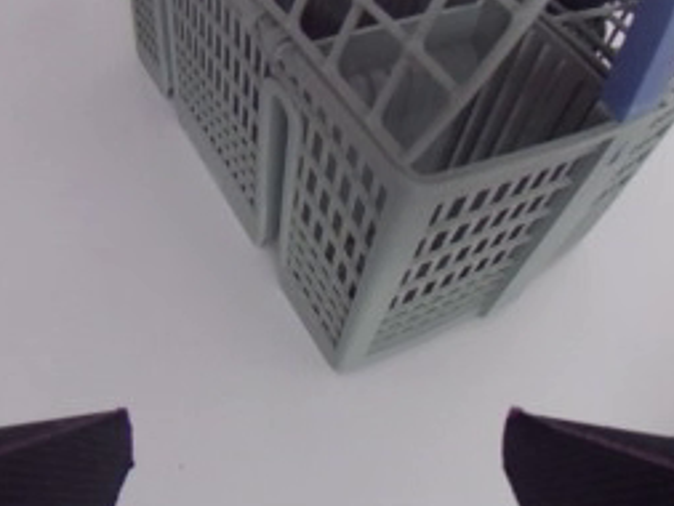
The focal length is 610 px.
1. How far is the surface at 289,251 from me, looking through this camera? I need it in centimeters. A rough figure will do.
22cm
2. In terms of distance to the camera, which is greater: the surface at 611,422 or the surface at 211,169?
the surface at 211,169
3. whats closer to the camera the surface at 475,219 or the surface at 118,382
the surface at 475,219
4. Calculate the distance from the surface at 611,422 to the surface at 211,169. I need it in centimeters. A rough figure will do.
20cm
